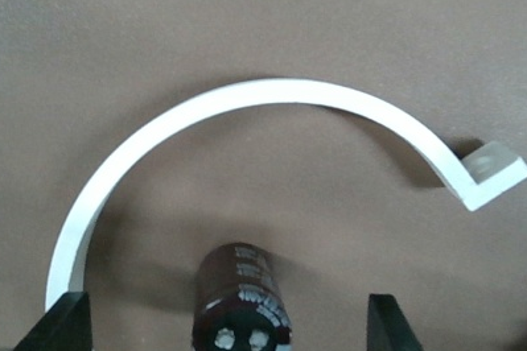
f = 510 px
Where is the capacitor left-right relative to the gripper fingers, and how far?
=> 0.5 cm right
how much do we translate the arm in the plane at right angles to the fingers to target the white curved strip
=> 0.0 cm left; 7.5 cm up
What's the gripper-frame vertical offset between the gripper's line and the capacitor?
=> 1.4 cm up
